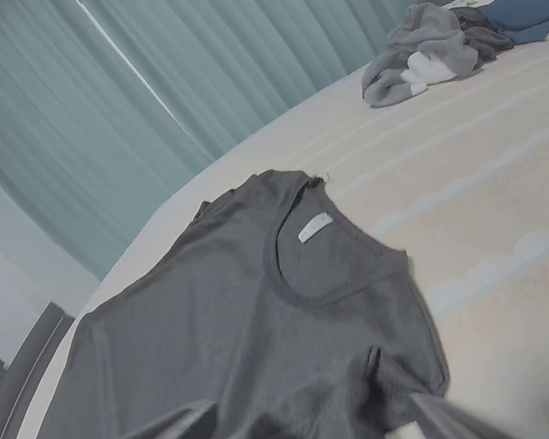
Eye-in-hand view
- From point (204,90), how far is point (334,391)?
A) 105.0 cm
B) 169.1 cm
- B
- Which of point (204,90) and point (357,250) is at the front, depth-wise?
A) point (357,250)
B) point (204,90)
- A
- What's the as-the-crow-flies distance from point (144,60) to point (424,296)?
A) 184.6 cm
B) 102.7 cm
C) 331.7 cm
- A
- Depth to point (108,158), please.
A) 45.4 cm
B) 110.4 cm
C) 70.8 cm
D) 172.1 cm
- D
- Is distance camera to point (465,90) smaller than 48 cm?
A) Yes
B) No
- A
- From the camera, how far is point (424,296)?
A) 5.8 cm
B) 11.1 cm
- B
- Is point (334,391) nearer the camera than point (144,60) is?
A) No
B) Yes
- B
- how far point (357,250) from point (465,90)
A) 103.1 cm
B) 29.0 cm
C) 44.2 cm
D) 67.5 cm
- B
